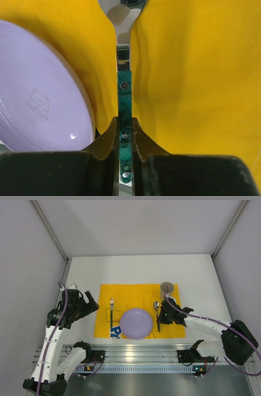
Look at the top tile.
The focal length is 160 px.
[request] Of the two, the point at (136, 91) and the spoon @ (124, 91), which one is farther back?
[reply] The point at (136, 91).
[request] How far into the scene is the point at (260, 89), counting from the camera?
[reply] 0.117 metres.
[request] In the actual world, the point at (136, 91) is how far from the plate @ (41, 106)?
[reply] 0.141 metres.
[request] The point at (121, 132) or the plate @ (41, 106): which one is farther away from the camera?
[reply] The plate @ (41, 106).
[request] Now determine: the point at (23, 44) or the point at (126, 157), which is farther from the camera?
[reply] The point at (23, 44).
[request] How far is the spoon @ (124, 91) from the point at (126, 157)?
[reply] 0.058 metres.
